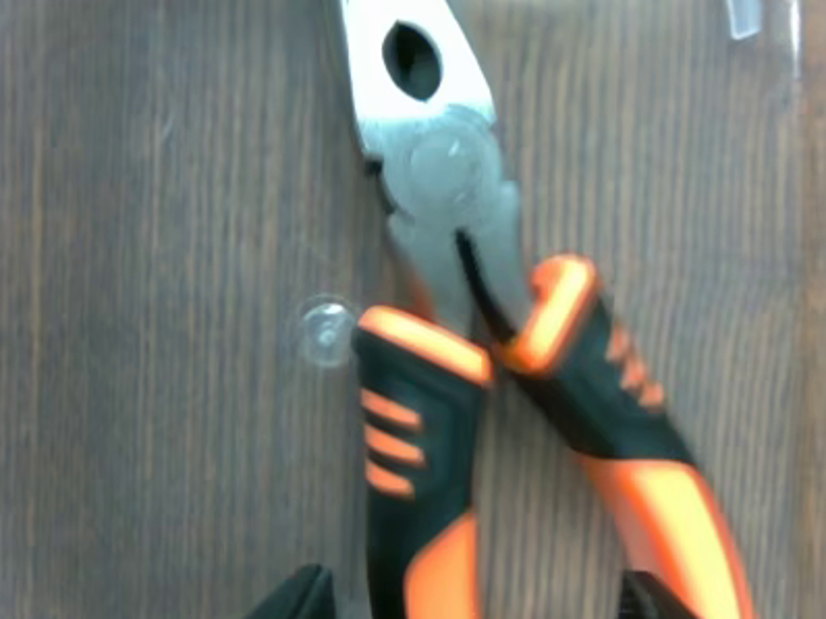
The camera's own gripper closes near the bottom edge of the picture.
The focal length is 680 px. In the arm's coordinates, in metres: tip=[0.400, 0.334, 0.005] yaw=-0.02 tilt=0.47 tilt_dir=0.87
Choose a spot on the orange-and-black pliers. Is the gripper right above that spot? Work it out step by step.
Orange-and-black pliers: at (424, 106)
Where the gripper would land: (473, 600)
Offset right in the picture: about -0.008 m
Offset up in the picture: about 0.067 m
Picture right, in the arm's axes = (cos(yaw), sin(yaw)) = (cos(-0.02), sin(-0.02)) = (1.000, -0.020)
Picture up, in the arm's axes = (-sin(yaw), cos(yaw)) = (0.020, 1.000)
Move = offset right * picture right + offset up * picture up = -0.008 * (1.000, -0.020) + 0.067 * (0.020, 1.000) = (-0.007, 0.067) m
New position = tip + move = (0.400, 0.334) + (-0.007, 0.067) = (0.393, 0.401) m
Length of the move = sqrt((-0.007)^2 + 0.067^2) = 0.067 m
Lined up (within 0.02 m)? 0.067 >= 0.02, so no
